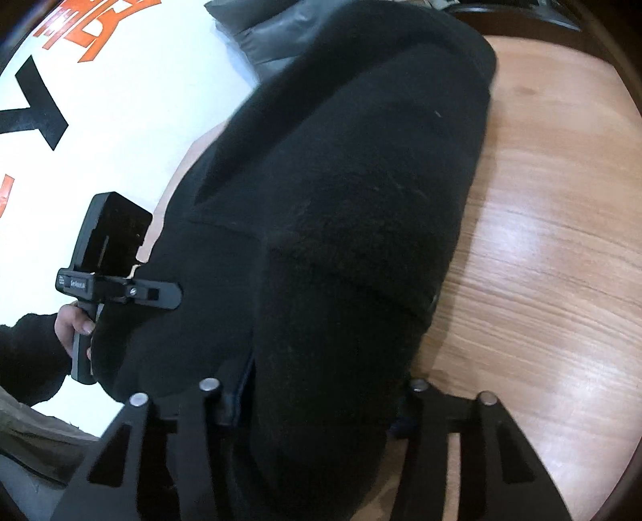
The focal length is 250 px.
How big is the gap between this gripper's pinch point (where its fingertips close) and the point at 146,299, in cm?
11.6

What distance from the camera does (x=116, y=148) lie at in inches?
21.70

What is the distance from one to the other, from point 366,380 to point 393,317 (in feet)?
0.081

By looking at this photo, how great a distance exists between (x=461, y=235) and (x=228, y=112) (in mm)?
1010

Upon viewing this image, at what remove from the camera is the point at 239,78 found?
2.552 feet

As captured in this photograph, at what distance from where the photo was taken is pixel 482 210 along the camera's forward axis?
0.390 feet

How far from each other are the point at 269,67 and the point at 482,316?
3.133ft

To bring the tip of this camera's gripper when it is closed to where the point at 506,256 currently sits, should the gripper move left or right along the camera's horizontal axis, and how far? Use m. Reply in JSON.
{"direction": "right", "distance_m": 0.104}

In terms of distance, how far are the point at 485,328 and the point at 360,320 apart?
7.5 centimetres

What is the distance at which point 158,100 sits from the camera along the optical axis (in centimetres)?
59.5

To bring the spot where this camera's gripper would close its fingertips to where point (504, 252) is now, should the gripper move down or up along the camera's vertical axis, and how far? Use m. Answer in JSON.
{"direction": "up", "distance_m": 0.047}

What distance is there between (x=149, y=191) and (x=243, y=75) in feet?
2.064

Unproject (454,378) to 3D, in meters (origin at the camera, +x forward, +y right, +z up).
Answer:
(0.103, 0.072, -0.055)

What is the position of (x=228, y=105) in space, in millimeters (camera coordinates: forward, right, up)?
(792, -339, 665)

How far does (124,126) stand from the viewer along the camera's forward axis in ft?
1.783

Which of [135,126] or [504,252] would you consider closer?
[504,252]

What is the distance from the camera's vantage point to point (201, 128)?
0.749 metres

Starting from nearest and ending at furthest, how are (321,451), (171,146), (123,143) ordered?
(321,451) < (123,143) < (171,146)

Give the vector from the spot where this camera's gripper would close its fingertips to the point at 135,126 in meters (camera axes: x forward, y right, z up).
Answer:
(0.443, -0.611, 0.533)

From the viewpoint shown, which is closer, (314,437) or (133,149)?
(314,437)

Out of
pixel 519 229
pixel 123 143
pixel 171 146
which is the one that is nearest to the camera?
pixel 519 229

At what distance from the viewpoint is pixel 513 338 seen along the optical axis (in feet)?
0.297

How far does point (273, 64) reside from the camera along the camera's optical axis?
63.7cm

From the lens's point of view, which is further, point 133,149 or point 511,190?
point 133,149

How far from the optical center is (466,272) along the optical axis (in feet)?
0.385

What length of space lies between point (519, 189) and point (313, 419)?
164mm

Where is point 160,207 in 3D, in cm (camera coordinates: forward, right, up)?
(65.4, -48.0, 19.8)
